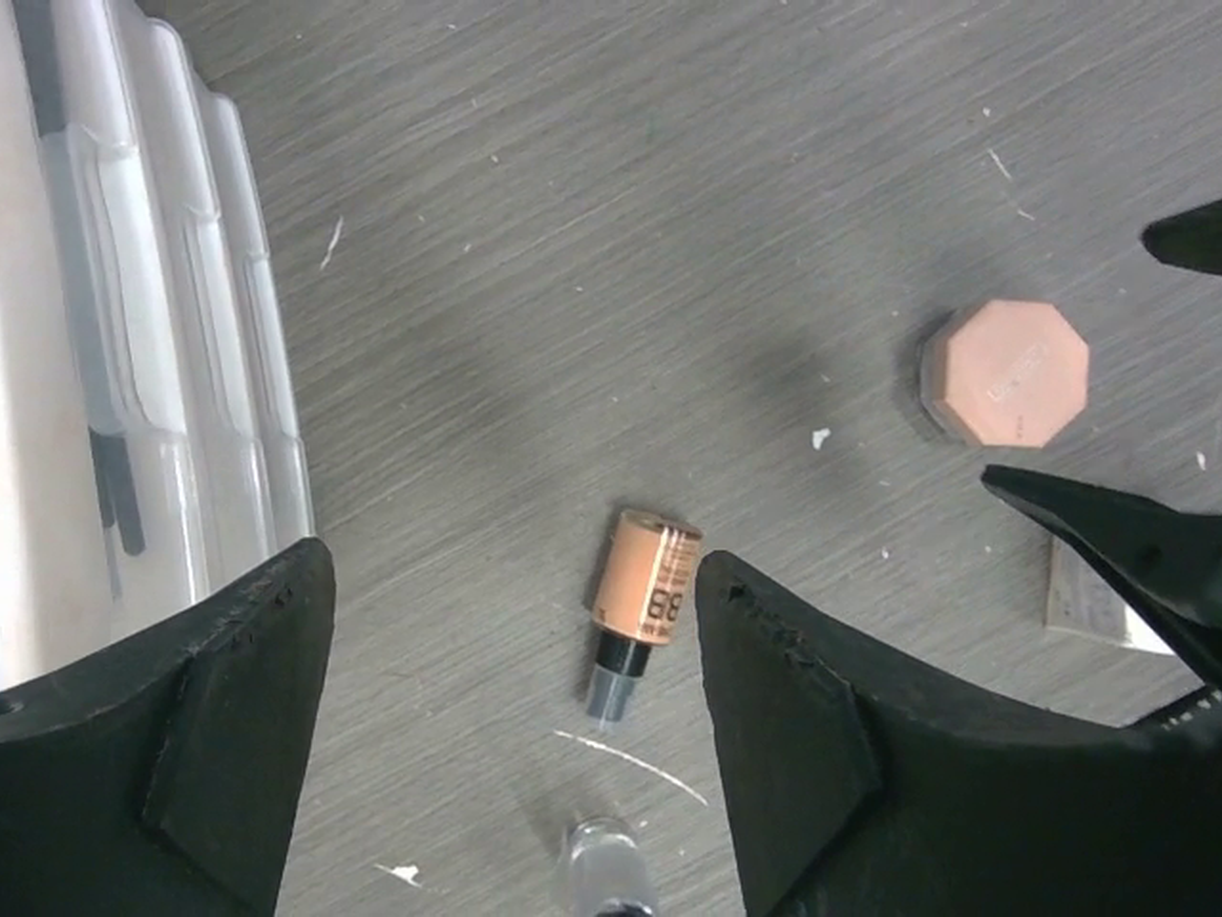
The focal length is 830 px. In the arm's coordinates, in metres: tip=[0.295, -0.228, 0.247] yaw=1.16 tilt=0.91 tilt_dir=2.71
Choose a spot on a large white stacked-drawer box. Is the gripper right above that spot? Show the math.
Large white stacked-drawer box: at (8, 457)
Where the gripper would land: (500, 519)
Offset right in the picture ~ -0.092 m
Offset up in the picture ~ 0.019 m
Picture right, in the arm's axes = (cos(yaw), sin(yaw)) = (cos(1.16), sin(1.16)) = (0.399, 0.917)
Picture up, in the arm's axes = (-sin(yaw), cos(yaw)) = (-0.917, 0.399)
Move = offset right * picture right + offset up * picture up = -0.092 * (0.399, 0.917) + 0.019 * (-0.917, 0.399) = (-0.054, -0.077) m
Goal = tip + move = (0.295, -0.228) + (-0.054, -0.077) = (0.241, -0.305) m
Distance to move = sqrt((-0.054)**2 + (-0.077)**2) = 0.094 m
Lined up (within 0.02 m)? 0.094 >= 0.02, so no
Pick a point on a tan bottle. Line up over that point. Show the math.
Tan bottle: at (644, 577)
Where the gripper would land: (500, 519)
Offset right in the picture ~ 0.061 m
Offset up in the picture ~ -0.024 m
Picture right, in the arm's axes = (cos(yaw), sin(yaw)) = (cos(1.16), sin(1.16)) = (0.399, 0.917)
Picture up, in the arm's axes = (-sin(yaw), cos(yaw)) = (-0.917, 0.399)
Move = offset right * picture right + offset up * picture up = 0.061 * (0.399, 0.917) + (-0.024) * (-0.917, 0.399) = (0.046, 0.046) m
Goal = tip + move = (0.295, -0.228) + (0.046, 0.046) = (0.341, -0.182) m
Distance to move = sqrt(0.046**2 + 0.046**2) = 0.065 m
Lined up to begin with (within 0.02 m)? 0.065 >= 0.02, so no
